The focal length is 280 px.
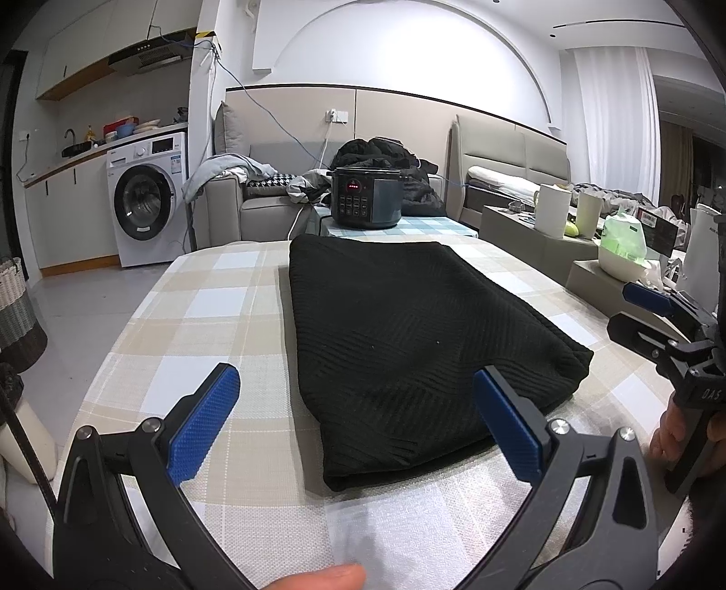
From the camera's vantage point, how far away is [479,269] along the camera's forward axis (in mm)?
536

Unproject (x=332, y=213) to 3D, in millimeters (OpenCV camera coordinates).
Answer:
(-94, -305, 1107)

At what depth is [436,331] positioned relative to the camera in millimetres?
310

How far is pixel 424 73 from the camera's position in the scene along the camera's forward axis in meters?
2.13

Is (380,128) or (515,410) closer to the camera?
(515,410)

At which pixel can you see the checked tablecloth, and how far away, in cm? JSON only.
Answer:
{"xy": [204, 327], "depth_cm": 33.0}

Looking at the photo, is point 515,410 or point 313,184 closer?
point 515,410

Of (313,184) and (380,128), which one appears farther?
(380,128)

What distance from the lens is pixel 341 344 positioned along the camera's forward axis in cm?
28.7

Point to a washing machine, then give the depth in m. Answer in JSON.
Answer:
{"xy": [145, 200], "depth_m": 1.462}

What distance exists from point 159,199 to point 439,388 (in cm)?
195.7

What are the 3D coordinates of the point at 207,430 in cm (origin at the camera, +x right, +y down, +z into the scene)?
(-5.2, 4.9, 7.9)

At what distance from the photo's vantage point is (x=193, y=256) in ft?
1.78

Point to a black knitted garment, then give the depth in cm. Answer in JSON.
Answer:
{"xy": [409, 327], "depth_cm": 31.6}

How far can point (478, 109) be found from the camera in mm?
2407

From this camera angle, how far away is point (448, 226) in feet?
3.98

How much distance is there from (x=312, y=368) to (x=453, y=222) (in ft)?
4.10

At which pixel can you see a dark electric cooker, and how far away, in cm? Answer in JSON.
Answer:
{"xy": [365, 202], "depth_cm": 101.2}

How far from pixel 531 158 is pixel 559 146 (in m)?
0.78

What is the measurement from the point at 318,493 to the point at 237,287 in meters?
0.35

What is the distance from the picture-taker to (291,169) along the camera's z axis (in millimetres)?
2078
